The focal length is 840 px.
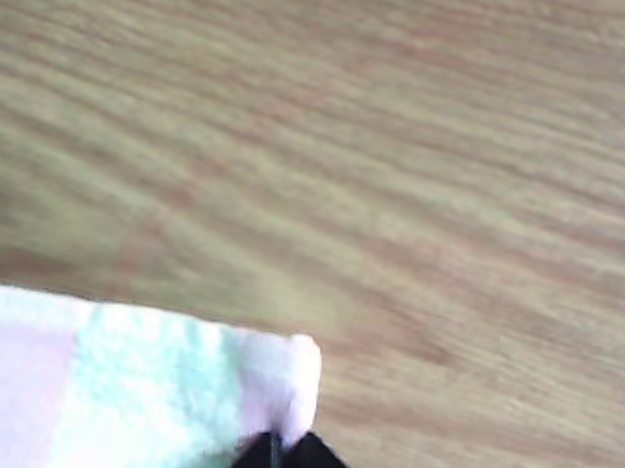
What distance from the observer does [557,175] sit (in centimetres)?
12.3

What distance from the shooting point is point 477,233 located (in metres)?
0.125

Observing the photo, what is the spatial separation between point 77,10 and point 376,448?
3.31 inches

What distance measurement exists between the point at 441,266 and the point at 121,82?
58 mm

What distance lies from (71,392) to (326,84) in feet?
0.207

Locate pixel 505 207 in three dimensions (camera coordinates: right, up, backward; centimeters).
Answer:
(2.8, 0.4, -12.4)

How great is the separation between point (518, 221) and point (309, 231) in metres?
0.031

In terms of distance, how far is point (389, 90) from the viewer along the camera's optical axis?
12.6 centimetres

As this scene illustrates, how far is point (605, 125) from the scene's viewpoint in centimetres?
12.1

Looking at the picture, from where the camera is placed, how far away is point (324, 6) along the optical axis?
0.418ft

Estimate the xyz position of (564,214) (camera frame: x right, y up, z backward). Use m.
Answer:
(0.036, 0.003, -0.123)

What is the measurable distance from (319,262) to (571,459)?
0.156ft

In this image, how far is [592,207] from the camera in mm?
122

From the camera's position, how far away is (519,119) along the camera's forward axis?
0.123 metres

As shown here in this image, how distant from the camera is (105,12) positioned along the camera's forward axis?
5.28 inches

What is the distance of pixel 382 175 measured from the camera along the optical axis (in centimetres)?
12.7

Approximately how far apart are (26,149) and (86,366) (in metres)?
0.037

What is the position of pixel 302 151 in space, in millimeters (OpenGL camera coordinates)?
(-2, 13, -130)
